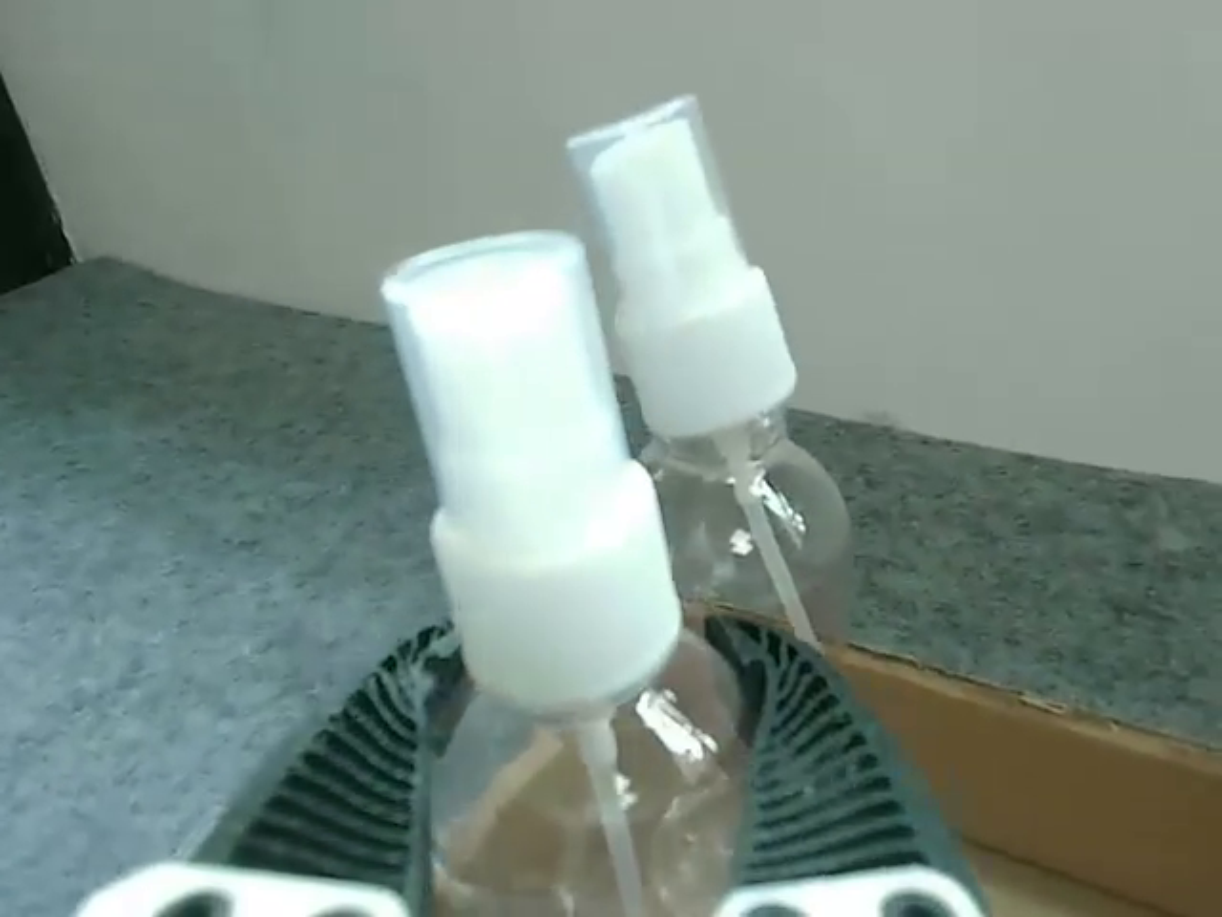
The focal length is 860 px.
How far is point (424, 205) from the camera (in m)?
0.383
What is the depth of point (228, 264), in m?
0.477
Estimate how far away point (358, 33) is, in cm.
35.4
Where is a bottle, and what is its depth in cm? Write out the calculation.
Pixel: (753, 511)
Opposite edges: (640, 402), (790, 360)
Apparent size = √((790 - 640)² + (402 - 360)²) = 156 px
Physical size ≈ 2.1 cm
Distance = focal length × physical size / apparent size = 860 × 2.1 / 156 = 11.6 cm
